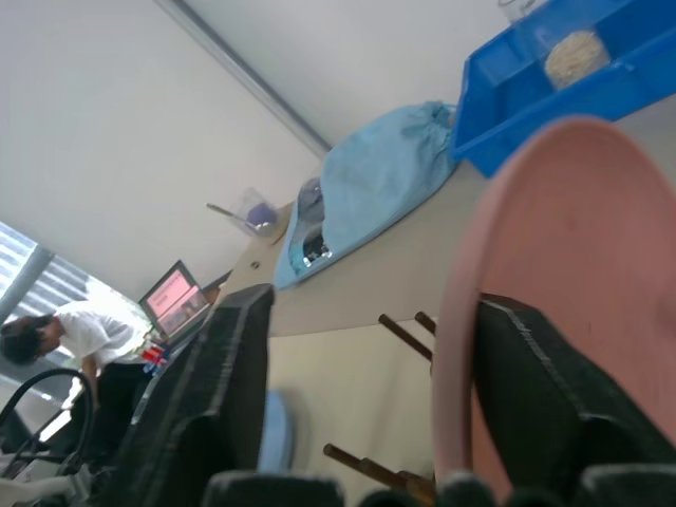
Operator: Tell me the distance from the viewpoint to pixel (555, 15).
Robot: Approximately 43.1 centimetres.
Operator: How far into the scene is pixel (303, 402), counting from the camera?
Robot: Approximately 47.6 centimetres.
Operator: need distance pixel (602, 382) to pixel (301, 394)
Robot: Approximately 45.8 centimetres.
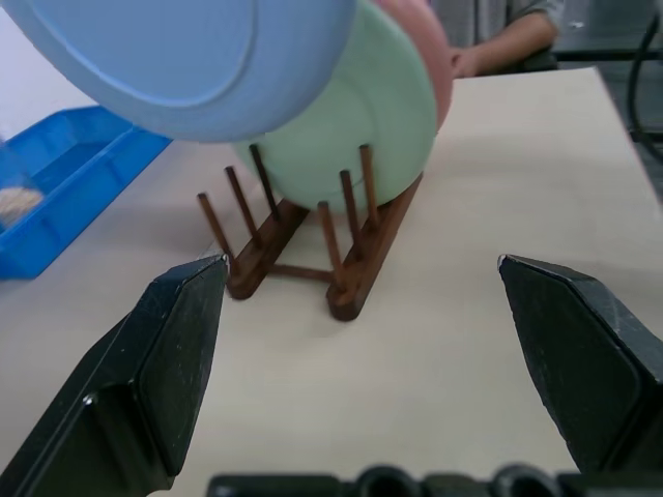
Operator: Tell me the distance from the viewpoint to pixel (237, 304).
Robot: Approximately 31.1 centimetres.
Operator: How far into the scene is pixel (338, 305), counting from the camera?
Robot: Approximately 27.6 centimetres.
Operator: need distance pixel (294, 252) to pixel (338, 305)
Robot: Approximately 8.7 centimetres.
